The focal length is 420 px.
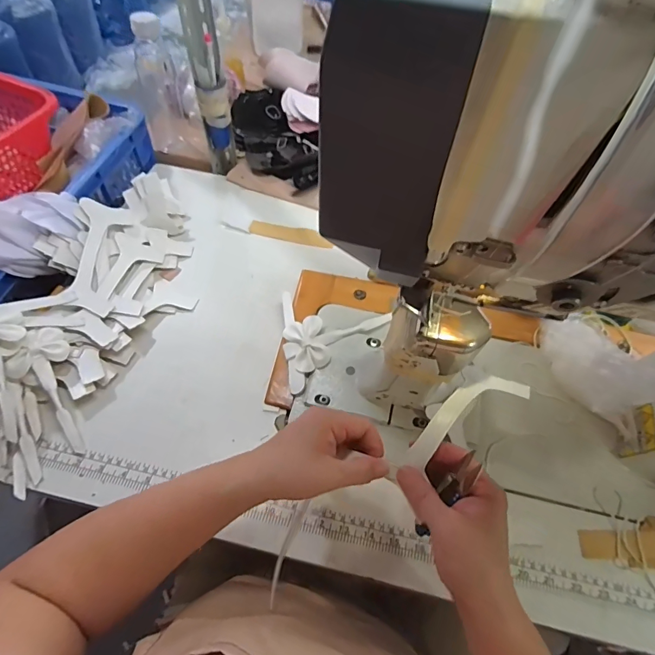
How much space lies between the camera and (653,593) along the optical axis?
15.79 inches

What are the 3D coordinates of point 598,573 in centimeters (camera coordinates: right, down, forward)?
(26.5, 24.0, 41.0)

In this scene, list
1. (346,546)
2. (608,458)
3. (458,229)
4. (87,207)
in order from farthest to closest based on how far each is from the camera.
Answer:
(87,207)
(608,458)
(346,546)
(458,229)

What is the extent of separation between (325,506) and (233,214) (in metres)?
0.450

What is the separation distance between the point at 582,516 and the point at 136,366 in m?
0.522

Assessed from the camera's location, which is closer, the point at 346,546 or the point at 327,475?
the point at 327,475

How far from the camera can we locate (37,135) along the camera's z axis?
0.611 metres

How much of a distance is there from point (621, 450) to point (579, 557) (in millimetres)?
125

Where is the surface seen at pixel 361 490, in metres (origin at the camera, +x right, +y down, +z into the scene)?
(0.036, 0.170, 0.439)

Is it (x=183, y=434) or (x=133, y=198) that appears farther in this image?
(x=133, y=198)

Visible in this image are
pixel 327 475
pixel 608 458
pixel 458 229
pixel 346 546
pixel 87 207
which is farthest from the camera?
pixel 87 207

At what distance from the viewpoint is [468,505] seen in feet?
1.046

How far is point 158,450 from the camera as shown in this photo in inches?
17.84

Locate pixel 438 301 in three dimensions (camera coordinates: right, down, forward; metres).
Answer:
(0.091, -0.022, 0.344)

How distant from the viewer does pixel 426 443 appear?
13.34 inches

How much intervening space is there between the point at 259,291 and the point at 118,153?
0.324 meters

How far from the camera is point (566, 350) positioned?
1.571 ft

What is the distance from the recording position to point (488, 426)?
1.564 feet

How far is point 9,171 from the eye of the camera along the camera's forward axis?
59.4cm

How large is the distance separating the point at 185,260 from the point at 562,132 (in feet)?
1.775

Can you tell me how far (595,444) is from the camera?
472 millimetres

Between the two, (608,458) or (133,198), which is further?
(133,198)

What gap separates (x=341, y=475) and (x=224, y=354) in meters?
0.259
